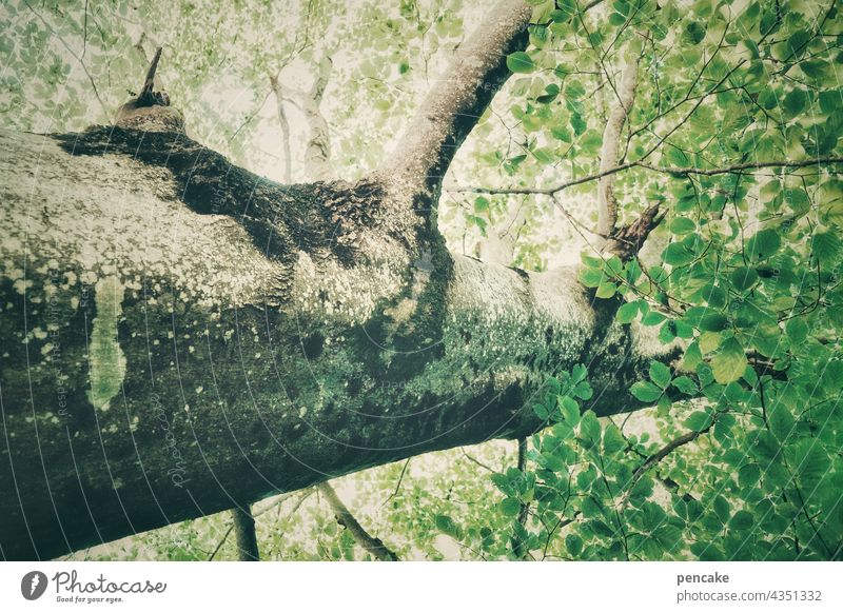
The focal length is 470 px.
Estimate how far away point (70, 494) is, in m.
0.523
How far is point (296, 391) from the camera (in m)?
0.647
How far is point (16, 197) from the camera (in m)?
0.570
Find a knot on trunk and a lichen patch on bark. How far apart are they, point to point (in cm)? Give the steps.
Knot on trunk: pixel (151, 107), depth ≈ 81.9 cm
Lichen patch on bark: pixel (106, 344), depth ≈ 55.6 cm
Gap across the image ≈ 40.0 cm
Depth gap = 81.9 - 55.6 = 26.3 cm
Distance = sqrt(gap across the image^2 + depth gap^2) = sqrt(40.0^2 + 26.3^2) = 47.9 cm
